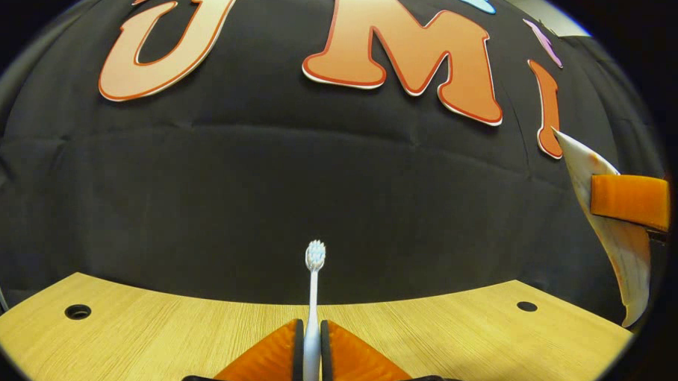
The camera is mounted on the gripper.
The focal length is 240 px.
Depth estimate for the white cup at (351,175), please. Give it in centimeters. White cup not found
